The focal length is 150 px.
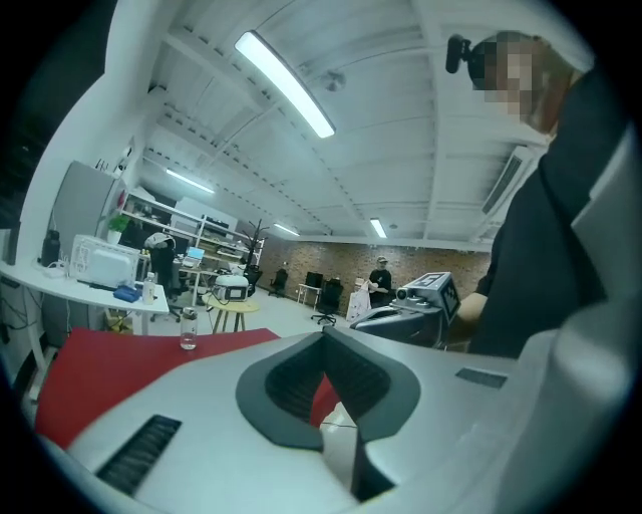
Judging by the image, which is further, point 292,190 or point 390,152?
point 292,190

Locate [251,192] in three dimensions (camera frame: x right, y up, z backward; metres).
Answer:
(-1.876, 1.660, -3.605)

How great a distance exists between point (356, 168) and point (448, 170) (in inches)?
56.95

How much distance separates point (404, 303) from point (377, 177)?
2.679 metres

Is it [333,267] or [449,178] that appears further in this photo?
[333,267]

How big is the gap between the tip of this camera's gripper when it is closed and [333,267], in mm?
5263

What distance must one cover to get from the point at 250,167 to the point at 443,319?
3470mm

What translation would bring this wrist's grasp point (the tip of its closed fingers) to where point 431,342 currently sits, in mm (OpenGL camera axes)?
(142, -67, -54)

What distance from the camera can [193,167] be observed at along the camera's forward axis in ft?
8.422

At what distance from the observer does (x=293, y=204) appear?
3941 millimetres

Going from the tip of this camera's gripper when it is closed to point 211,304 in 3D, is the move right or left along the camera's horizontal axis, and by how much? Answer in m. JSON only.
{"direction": "left", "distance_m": 0.971}

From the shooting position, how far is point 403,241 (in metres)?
4.339

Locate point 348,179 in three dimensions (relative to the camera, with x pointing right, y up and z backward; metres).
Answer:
(0.483, 1.403, -2.596)

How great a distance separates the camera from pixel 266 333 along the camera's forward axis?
0.851 metres

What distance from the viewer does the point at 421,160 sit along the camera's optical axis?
5.611ft

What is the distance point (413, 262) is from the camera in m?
4.144

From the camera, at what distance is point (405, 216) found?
3413 mm

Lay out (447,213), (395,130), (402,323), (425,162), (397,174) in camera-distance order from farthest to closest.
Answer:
1. (447,213)
2. (397,174)
3. (425,162)
4. (395,130)
5. (402,323)

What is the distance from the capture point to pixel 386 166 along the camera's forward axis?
204.7 cm

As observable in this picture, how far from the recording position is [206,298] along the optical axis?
1.184m

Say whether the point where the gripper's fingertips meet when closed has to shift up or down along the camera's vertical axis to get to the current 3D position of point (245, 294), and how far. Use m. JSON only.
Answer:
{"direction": "down", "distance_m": 0.381}

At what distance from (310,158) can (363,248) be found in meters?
3.581

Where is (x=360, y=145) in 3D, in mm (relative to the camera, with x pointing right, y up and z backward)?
(524, 1511, -1772)

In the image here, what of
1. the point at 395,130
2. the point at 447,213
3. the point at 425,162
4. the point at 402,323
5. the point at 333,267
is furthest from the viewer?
the point at 333,267

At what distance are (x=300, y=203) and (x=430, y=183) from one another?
9.994ft

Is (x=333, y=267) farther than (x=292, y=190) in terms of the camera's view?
Yes

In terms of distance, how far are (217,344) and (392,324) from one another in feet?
2.589
